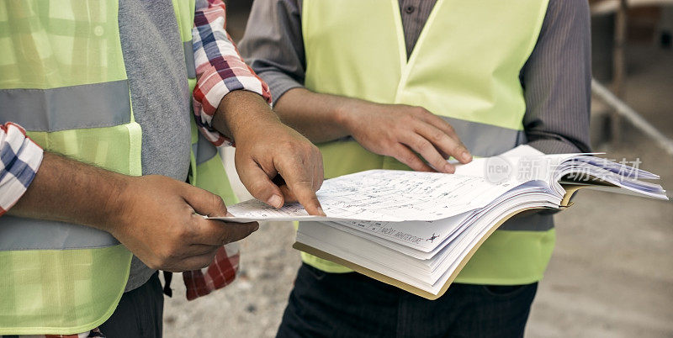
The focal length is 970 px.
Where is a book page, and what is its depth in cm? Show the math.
Position in the image: (385, 198)
Edge pixels: (216, 218), (511, 185)
Apparent size = √((511 - 216)² + (218 - 185)²) = 297 px
True size ≈ 32.9 cm
Distance from the camera = focal length × true size / apparent size = 970 × 32.9 / 297 = 107.5 cm
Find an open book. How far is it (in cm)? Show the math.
Position in the image: (438, 213)
Edge pixels: (226, 219), (657, 176)
Apparent size = √((657 - 226)² + (219 - 176)²) = 433 px
True size ≈ 47.7 cm
Distance from the camera = focal length × true size / apparent size = 970 × 47.7 / 433 = 106.9 cm
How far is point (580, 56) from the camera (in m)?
1.277
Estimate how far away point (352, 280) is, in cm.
135.3
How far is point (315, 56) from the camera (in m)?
1.353
